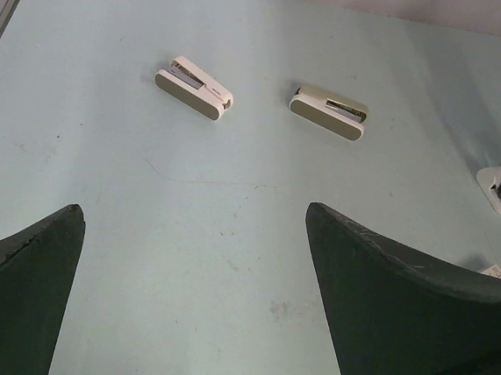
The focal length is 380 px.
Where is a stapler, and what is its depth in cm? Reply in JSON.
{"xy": [183, 81], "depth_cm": 50.0}
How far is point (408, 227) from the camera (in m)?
0.46
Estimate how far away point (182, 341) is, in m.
0.36
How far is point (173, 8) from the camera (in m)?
0.61
